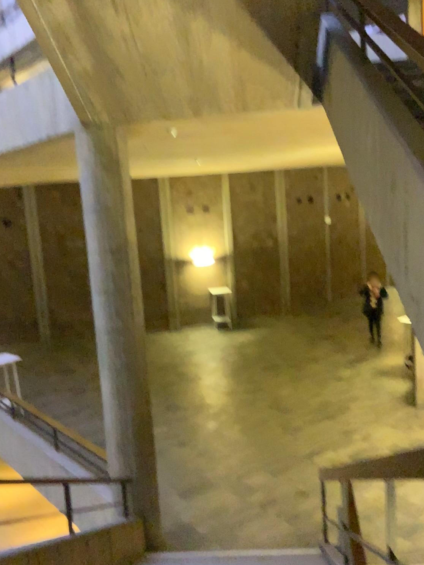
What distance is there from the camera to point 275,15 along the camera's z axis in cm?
469

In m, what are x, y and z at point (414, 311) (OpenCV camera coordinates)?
(0.97, 0.14, 2.90)

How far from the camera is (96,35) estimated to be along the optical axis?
479 cm

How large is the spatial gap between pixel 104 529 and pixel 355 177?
337 centimetres

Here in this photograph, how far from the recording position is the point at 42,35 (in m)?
4.81

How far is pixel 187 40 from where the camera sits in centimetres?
493

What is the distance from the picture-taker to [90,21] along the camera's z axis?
183 inches

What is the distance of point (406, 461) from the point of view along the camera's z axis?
198cm

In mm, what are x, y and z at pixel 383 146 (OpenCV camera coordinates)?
(915, -727, 3235)

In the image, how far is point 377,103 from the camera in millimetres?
3566

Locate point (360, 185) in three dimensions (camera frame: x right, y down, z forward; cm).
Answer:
(106, -69, 432)

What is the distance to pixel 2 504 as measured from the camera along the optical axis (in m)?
3.30

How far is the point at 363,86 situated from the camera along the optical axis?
392 cm
